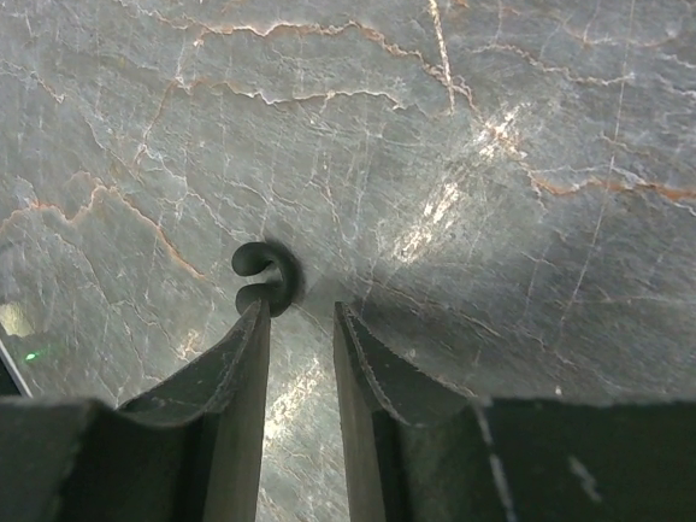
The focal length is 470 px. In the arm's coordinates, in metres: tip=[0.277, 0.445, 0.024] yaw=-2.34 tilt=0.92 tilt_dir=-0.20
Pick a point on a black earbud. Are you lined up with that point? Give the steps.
Black earbud: pixel (253, 258)
Going straight down, the gripper lands at: (321, 306)
Error right in the image ≈ -0.025 m
Error up in the image ≈ 0.015 m
Image right, in the arm's axes = (cos(yaw), sin(yaw)) = (cos(-2.34), sin(-2.34)) = (-0.696, -0.718)
Image up, in the arm's axes = (-sin(yaw), cos(yaw)) = (0.718, -0.696)
Move = error right × image right + error up × image up = -0.025 × (-0.696, -0.718) + 0.015 × (0.718, -0.696) = (0.028, 0.008) m
Target = tip + move = (0.277, 0.445) + (0.028, 0.008) = (0.305, 0.453) m
Distance to move = √(0.028² + 0.008²) = 0.029 m
Lined up (within 0.02 m)? 0.029 ≥ 0.02, so no
